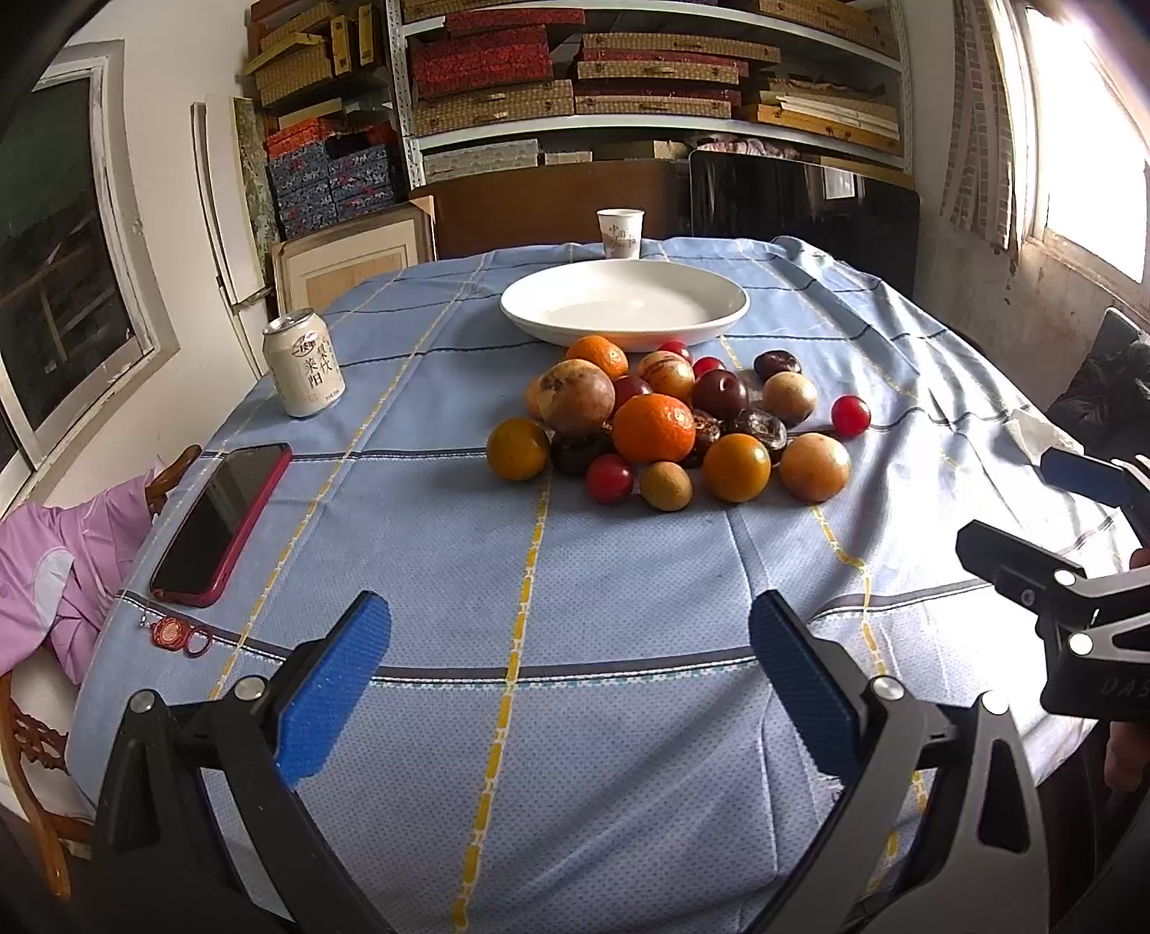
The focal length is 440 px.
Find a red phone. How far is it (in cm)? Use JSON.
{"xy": [193, 572], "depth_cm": 21.0}
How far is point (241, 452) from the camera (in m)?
0.314
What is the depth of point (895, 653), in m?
0.137
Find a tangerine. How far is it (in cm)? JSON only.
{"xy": [652, 426], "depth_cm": 23.0}
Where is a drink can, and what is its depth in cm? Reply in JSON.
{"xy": [297, 345], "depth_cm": 31.5}
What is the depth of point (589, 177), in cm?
121.6
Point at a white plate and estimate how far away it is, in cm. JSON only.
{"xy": [640, 303], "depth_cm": 47.6}
